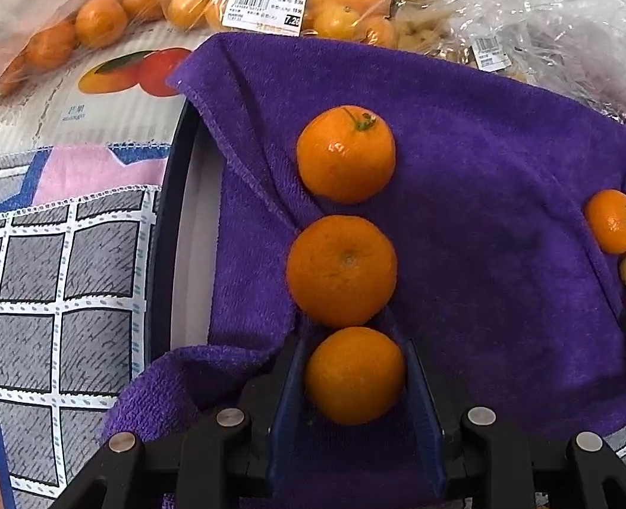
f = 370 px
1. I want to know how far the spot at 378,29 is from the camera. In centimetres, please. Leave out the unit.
20.7
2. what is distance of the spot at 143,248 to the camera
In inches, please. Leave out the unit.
5.7
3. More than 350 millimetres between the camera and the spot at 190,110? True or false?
False.
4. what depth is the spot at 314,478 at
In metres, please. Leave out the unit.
0.104
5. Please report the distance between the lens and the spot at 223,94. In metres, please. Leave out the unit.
0.151
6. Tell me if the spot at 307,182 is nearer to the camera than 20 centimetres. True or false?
True.
